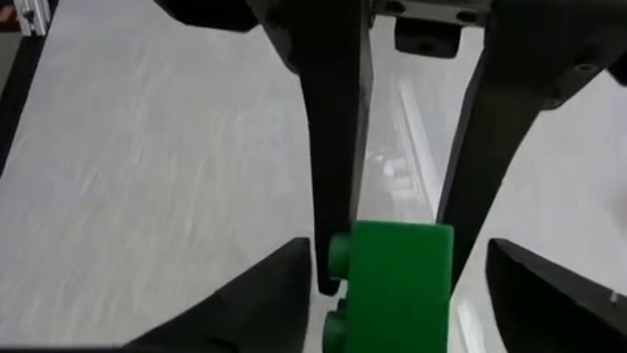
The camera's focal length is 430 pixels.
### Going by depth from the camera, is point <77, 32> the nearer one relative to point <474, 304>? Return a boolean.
false

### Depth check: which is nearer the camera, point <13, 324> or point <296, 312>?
point <296, 312>

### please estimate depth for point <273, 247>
about 31.0 centimeters

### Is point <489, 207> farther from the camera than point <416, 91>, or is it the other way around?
point <416, 91>

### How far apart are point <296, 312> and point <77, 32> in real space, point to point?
about 43.7 centimeters

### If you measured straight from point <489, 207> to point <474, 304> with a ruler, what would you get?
about 20.8 centimeters

